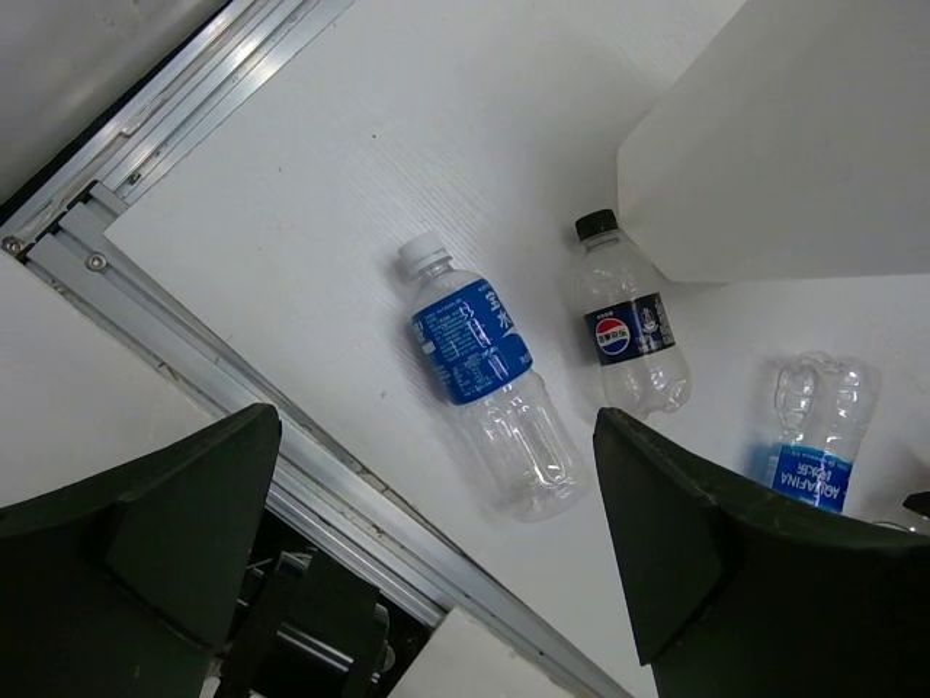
**If I put my fingers on the left side of the aluminium rail near [217, 393], from the camera's view, are they between the aluminium rail near [217, 393] and the dark-labelled bottle near [625, 327]?**
no

**If the arm swaps the places of the aluminium rail near [217, 393] and the dark-labelled bottle near [625, 327], which way does the aluminium rail near [217, 393] travel in the image, left or right?**
right

